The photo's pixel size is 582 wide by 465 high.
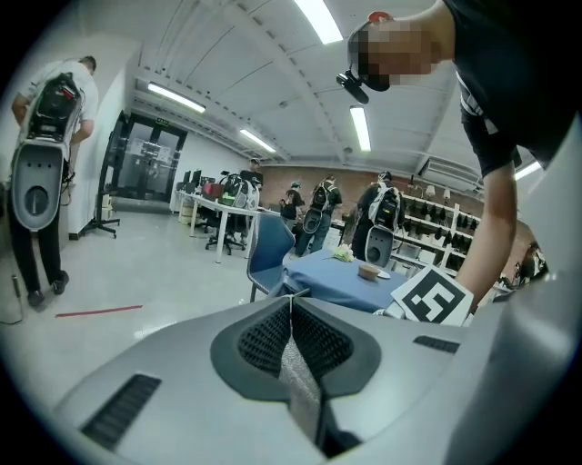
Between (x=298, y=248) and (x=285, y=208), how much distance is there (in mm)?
989

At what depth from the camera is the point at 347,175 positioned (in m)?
3.95

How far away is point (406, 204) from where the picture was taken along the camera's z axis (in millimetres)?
2642

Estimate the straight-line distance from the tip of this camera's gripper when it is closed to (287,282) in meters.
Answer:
0.41

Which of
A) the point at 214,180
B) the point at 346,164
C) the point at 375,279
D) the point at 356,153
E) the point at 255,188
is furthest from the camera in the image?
the point at 346,164

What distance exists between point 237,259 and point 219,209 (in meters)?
0.82

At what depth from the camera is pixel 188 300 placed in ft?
3.10

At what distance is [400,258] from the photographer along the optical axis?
2599mm

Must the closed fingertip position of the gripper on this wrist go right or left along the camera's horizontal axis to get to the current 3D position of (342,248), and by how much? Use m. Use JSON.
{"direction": "right", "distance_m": 0.351}

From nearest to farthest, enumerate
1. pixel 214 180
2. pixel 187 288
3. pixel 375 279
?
pixel 375 279 < pixel 187 288 < pixel 214 180

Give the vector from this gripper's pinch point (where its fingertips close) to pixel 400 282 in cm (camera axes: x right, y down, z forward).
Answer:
(64.1, 25.4, 55.3)

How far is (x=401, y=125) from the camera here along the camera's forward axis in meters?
1.79

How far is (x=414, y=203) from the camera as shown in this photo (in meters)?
2.53

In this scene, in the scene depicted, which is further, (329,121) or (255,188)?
(329,121)

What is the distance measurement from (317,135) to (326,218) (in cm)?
234.5

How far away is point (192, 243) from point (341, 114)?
144.92 inches

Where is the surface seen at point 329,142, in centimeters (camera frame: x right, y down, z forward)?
(106.1, -247.1, 333.8)

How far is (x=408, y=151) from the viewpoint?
2.35m

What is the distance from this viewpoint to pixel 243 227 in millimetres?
2355

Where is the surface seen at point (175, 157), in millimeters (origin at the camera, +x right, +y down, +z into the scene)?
(-3645, -2326, 3250)

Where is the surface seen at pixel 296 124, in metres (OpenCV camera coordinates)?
(0.141, -2.626, 2.886)

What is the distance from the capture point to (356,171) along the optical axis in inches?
151.11

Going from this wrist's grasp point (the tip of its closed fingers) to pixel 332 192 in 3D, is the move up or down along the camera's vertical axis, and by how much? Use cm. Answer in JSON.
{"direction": "up", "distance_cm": 77.6}

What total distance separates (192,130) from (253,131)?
200.5 cm

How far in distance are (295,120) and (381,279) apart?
3556 millimetres

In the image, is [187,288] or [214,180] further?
[214,180]

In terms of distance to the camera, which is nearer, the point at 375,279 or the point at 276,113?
the point at 375,279
